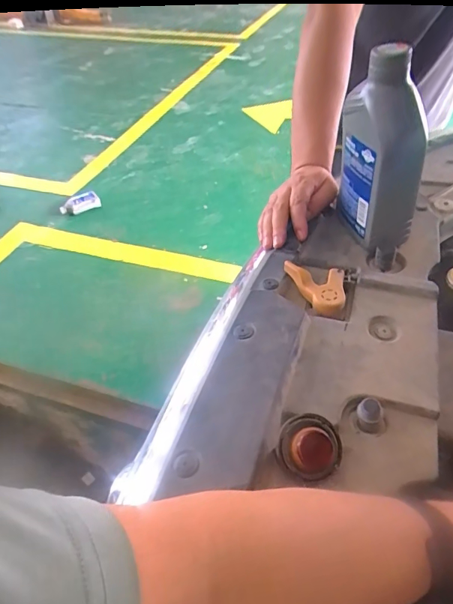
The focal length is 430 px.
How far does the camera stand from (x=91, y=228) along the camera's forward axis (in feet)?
7.744

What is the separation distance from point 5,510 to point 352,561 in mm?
170

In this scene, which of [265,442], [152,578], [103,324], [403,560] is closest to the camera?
[152,578]

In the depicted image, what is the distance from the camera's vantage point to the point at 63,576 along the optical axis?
0.151 m

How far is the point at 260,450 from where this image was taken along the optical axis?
36.0 centimetres

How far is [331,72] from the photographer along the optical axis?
58.8 cm

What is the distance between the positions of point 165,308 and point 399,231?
1.397m

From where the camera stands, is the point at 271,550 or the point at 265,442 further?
the point at 265,442

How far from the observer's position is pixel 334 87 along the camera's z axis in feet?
1.986

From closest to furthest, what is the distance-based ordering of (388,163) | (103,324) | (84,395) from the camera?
(388,163) → (84,395) → (103,324)

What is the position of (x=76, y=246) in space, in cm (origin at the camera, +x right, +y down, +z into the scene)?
(-77.6, -28.6, 221.6)

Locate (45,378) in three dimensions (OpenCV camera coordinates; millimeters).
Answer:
(-702, 298, 1657)

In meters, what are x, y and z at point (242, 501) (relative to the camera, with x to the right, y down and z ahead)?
(0.008, 0.100, 0.213)

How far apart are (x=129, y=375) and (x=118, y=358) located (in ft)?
0.321

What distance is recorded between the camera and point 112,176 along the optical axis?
8.426 ft

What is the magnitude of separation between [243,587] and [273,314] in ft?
0.984

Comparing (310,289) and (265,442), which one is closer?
(265,442)

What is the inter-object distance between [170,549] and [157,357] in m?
1.537

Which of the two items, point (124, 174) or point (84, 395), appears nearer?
point (84, 395)

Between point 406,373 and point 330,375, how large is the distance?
0.072 m

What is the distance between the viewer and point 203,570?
0.597 feet

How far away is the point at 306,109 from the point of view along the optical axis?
24.19 inches

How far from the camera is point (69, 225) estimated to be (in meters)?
2.318
